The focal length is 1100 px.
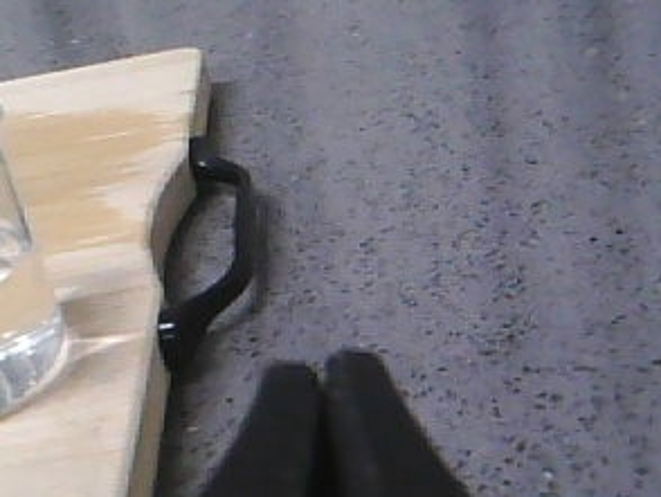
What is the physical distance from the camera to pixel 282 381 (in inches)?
4.29

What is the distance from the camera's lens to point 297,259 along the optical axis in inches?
12.19

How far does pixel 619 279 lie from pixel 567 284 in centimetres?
1.2

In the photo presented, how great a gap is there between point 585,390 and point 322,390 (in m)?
0.145

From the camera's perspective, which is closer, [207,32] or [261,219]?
[261,219]

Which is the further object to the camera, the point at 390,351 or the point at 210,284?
the point at 210,284

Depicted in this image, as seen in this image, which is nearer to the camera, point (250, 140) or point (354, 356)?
point (354, 356)

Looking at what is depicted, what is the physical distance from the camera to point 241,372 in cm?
27.0

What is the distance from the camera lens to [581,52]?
0.398 metres

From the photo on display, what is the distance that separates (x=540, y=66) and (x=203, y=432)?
206mm

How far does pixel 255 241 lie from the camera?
30.5cm

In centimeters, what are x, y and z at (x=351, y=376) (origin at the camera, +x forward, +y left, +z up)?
(11.0, -0.2, -1.3)

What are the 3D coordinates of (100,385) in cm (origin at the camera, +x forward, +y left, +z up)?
(24.7, 5.1, -3.0)

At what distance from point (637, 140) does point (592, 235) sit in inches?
2.16

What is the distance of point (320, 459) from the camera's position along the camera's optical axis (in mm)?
95

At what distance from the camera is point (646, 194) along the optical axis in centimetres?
30.4

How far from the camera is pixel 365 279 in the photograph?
0.294 m

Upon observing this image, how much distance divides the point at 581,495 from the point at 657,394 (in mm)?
33

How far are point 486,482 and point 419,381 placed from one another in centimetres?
3.6

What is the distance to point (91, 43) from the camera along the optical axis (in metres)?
0.515

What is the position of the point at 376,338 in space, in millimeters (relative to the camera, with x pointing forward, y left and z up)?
(271, -11, -22)

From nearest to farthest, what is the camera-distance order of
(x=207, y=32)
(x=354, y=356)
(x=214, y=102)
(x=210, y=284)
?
(x=354, y=356) < (x=210, y=284) < (x=214, y=102) < (x=207, y=32)

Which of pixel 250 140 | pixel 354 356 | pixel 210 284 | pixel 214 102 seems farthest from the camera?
pixel 214 102
